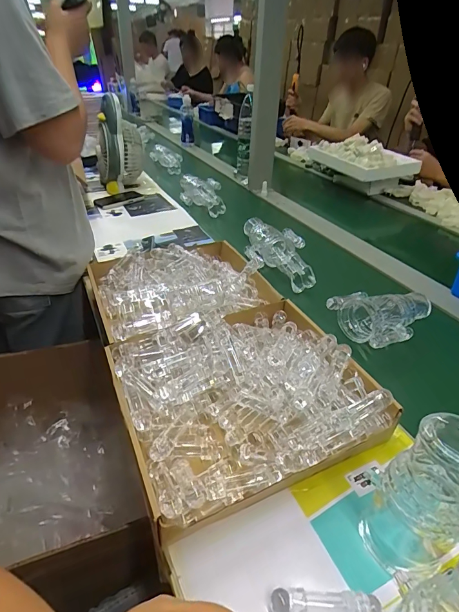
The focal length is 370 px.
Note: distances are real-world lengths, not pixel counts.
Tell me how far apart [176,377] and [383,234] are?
47.61 inches

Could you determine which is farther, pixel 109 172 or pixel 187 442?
pixel 109 172

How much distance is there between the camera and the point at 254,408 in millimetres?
493

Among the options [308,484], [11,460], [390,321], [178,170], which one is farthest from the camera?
[178,170]

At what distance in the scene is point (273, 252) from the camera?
0.867 m

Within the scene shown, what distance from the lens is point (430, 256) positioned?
139.0cm

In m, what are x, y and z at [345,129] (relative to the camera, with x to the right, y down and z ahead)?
(0.702, -1.073, 2.233)

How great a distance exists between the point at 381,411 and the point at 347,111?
2.264 meters

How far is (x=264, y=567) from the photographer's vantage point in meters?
0.361

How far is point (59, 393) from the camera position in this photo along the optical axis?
0.878 meters

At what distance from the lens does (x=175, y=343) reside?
20.74 inches

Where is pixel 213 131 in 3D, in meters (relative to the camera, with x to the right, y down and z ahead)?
(-0.115, -1.220, 2.578)

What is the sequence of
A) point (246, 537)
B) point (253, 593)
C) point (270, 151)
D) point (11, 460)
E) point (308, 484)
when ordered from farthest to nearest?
point (270, 151) > point (11, 460) > point (308, 484) > point (246, 537) > point (253, 593)

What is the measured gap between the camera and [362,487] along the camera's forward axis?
1.411 ft

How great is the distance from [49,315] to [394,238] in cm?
120.2

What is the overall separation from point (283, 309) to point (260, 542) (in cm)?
35.9

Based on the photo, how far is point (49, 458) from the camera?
0.810m

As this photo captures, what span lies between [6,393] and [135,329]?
1.564 ft

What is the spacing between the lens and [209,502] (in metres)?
0.383

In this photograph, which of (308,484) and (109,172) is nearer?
(308,484)

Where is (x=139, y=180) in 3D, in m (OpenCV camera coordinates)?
(-0.326, -0.457, 1.336)

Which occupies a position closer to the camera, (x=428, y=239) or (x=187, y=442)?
(x=187, y=442)

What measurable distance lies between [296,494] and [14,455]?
0.634 meters
